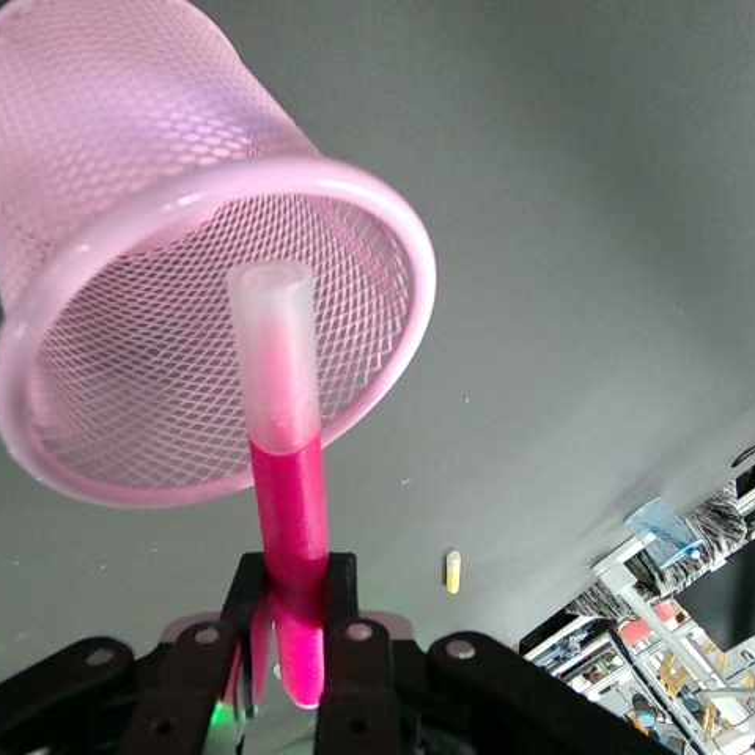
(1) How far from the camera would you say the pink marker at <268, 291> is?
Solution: 10.3cm.
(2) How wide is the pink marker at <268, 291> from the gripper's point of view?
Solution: 1.4cm.
